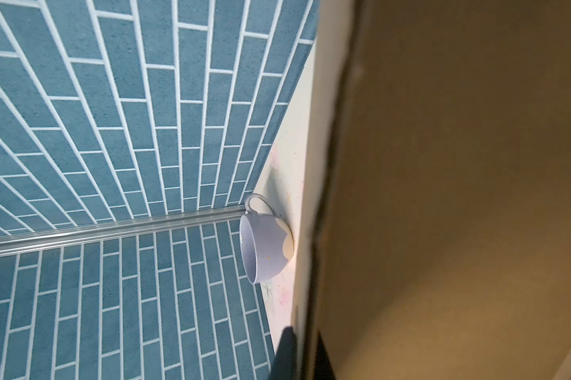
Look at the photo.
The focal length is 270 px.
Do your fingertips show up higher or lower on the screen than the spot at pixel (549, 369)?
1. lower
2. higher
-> 2
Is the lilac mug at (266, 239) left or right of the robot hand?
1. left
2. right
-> 1
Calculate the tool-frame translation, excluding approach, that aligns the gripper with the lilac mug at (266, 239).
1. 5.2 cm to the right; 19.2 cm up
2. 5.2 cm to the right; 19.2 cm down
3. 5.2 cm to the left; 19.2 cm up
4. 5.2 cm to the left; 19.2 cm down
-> 4
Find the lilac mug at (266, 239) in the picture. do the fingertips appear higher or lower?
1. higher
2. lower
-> 2
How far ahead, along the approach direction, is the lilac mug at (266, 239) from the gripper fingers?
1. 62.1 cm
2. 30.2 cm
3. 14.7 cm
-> 2
